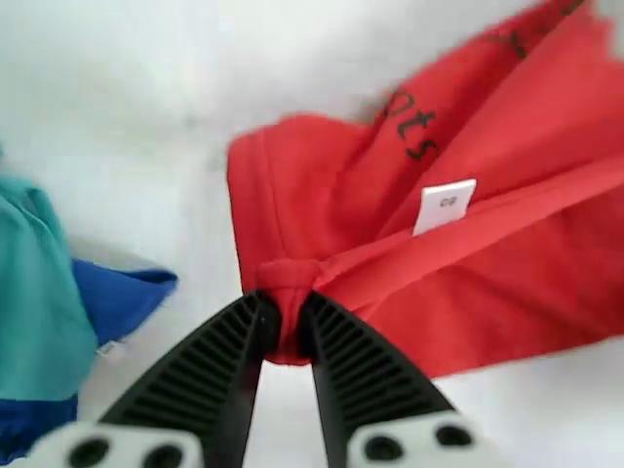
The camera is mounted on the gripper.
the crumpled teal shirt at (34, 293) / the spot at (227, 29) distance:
14 cm
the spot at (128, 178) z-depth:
21 cm
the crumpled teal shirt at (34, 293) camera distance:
18 cm
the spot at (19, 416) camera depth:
26 cm
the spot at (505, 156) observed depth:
18 cm
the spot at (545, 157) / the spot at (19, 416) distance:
31 cm
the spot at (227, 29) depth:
19 cm
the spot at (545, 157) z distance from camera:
18 cm
